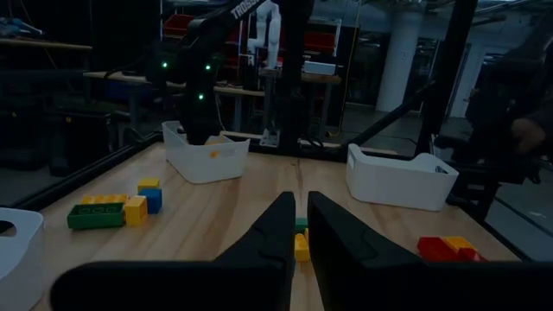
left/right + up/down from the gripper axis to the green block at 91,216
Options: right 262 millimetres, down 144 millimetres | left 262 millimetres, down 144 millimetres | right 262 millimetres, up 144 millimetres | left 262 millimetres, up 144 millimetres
left 262 millimetres, down 144 millimetres

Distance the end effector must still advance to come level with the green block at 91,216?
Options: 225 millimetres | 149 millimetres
225 millimetres

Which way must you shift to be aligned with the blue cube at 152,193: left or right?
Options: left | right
left

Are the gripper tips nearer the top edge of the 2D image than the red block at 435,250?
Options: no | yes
yes

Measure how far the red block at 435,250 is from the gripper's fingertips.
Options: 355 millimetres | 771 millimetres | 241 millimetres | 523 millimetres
355 millimetres

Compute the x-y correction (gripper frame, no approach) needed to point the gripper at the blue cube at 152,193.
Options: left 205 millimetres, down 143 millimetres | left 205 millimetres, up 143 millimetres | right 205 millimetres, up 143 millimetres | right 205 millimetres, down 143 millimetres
left 205 millimetres, down 143 millimetres

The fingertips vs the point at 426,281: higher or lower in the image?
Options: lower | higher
higher

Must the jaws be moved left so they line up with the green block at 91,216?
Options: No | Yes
Yes

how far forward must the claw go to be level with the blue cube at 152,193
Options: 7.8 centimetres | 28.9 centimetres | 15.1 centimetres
28.9 centimetres

